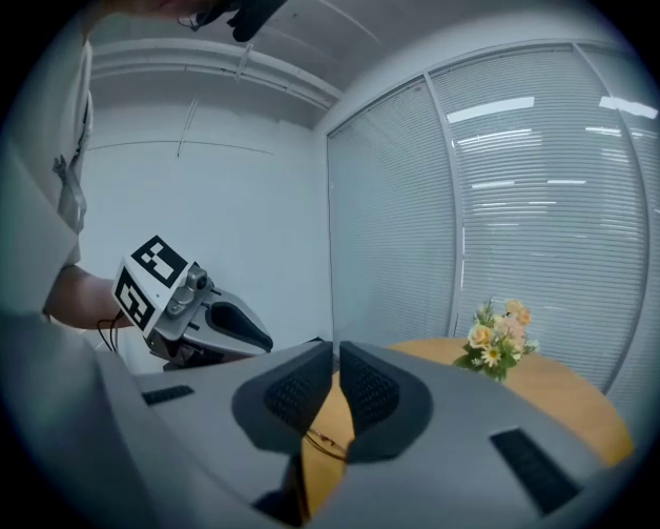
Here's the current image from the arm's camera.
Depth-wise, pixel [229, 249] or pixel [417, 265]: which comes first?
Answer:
pixel [417, 265]
